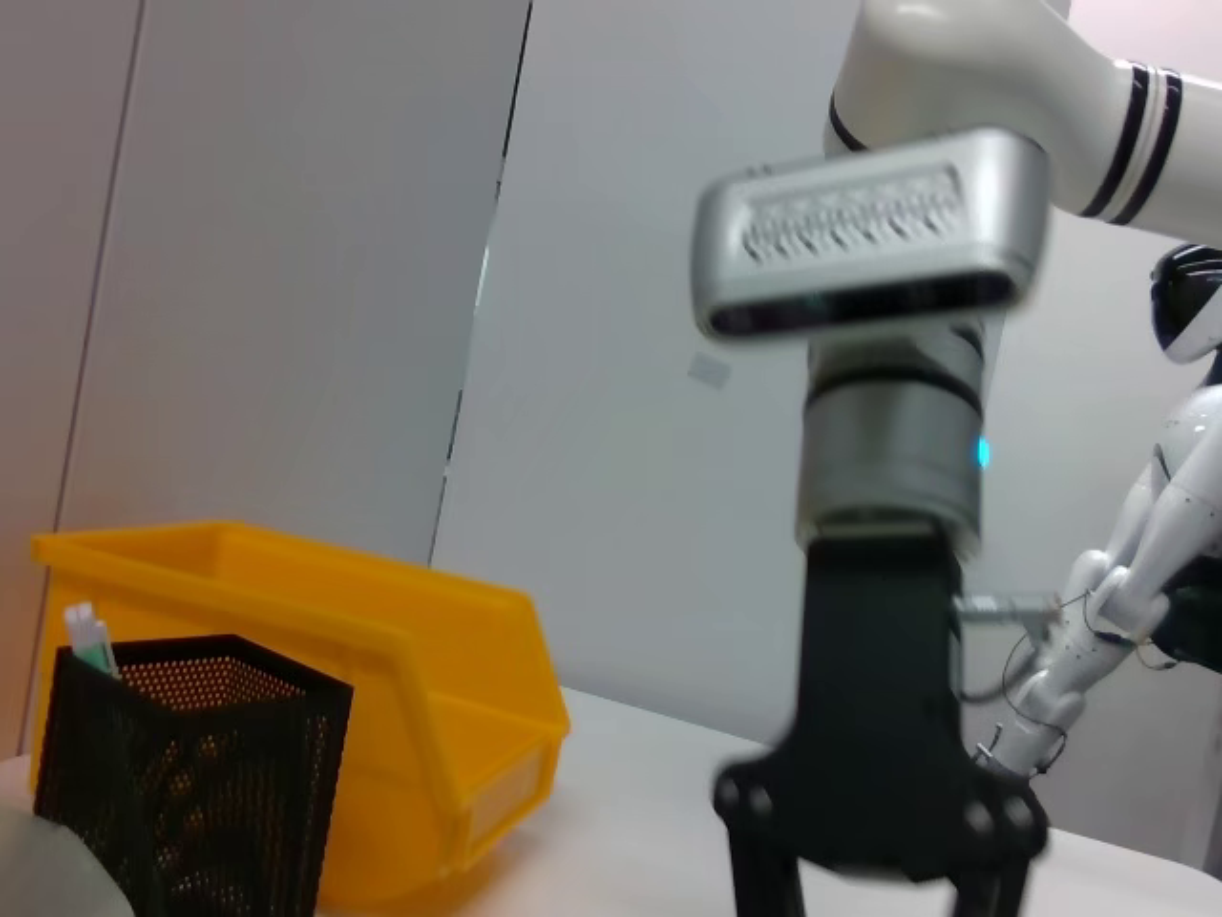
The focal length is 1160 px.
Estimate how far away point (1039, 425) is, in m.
2.503
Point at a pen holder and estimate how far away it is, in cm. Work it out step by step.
Pixel: (193, 791)
Opposite edges: (41, 753), (333, 800)
Span in pixels = √((333 − 41)² + (800 − 753)²) = 296 px
Physical span ≈ 9.8 cm
Distance from the camera = focal length × physical span / span in pixels = 1160 × 9.8 / 296 = 38.4 cm
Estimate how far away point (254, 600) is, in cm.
48.1
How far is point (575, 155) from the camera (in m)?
0.928
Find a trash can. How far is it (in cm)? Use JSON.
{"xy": [411, 669], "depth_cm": 46.1}
